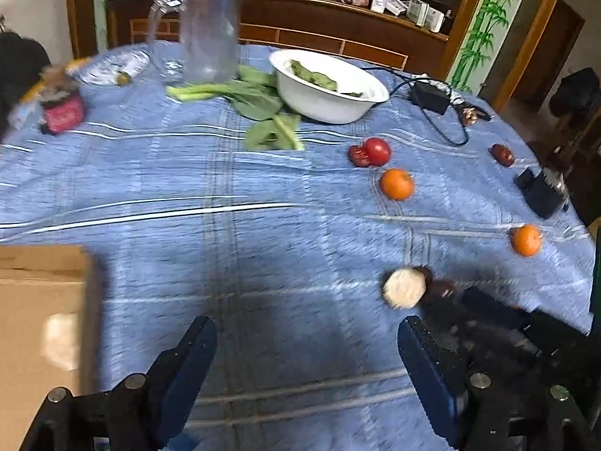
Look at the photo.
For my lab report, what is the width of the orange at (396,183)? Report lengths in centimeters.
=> Something like 3.3 centimeters.
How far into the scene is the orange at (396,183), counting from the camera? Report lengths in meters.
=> About 0.267 meters.
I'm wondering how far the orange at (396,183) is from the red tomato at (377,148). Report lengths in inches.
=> Best guess: 1.9 inches.
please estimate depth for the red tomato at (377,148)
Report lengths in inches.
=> Looks like 11.5 inches.
